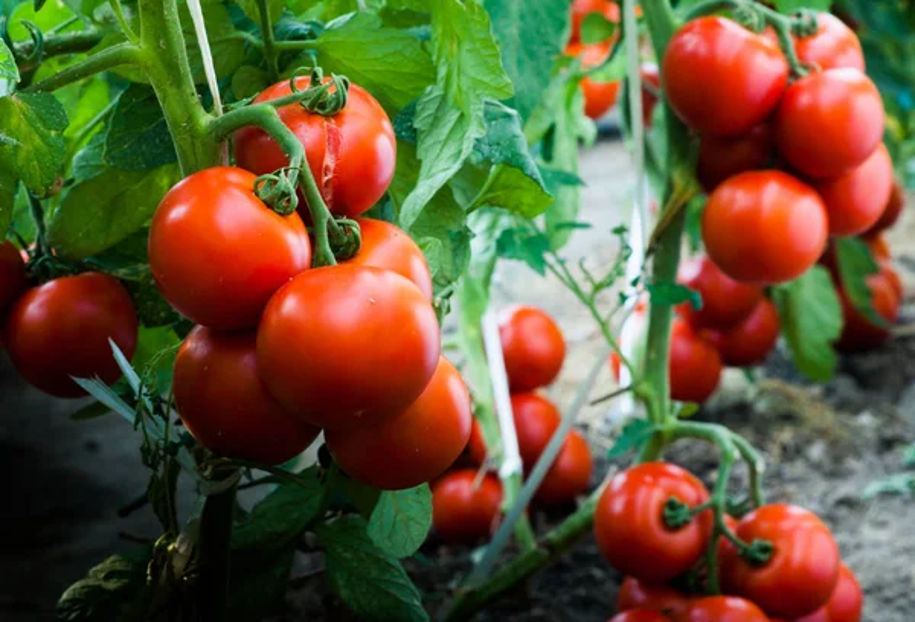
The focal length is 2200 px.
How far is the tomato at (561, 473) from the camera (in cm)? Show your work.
Endpoints: (581, 434), (541, 506)
Physical span ≈ 5.6 cm
Span in the image = √((581 − 541)² + (506 − 434)²) = 82 px
Distance from the camera = focal length × physical span / span in the image = 2200 × 5.6 / 82 = 150.2 cm
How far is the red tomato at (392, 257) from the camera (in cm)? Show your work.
Endpoints: (348, 260), (432, 300)
Physical span ≈ 4.4 cm
Span in the image = √((432 − 348)² + (300 − 260)²) = 93 px
Distance from the camera = focal length × physical span / span in the image = 2200 × 4.4 / 93 = 104.1 cm
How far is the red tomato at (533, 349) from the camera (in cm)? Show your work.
Endpoints: (530, 305), (530, 391)
Physical span ≈ 5.8 cm
Span in the image = 391 − 305 = 86 px
Distance from the camera = focal length × physical span / span in the image = 2200 × 5.8 / 86 = 148.4 cm
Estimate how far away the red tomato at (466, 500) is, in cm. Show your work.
Endpoints: (466, 468), (466, 542)
Physical span ≈ 4.9 cm
Span in the image = 542 − 468 = 74 px
Distance from the camera = focal length × physical span / span in the image = 2200 × 4.9 / 74 = 145.7 cm
